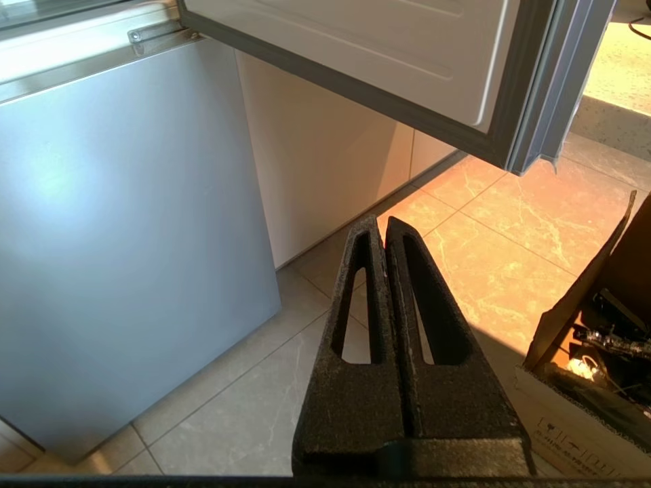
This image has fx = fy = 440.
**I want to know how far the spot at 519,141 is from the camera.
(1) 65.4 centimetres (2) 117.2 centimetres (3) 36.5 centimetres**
3

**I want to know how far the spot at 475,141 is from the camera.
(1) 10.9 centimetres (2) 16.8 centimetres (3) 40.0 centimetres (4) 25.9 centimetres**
3

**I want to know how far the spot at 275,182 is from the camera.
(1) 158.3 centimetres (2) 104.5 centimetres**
2

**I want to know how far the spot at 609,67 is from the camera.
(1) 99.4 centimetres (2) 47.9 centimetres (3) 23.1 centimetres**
2

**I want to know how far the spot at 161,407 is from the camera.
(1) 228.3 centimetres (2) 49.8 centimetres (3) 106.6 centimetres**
3

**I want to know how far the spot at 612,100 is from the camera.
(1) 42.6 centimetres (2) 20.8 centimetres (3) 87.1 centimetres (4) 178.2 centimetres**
1

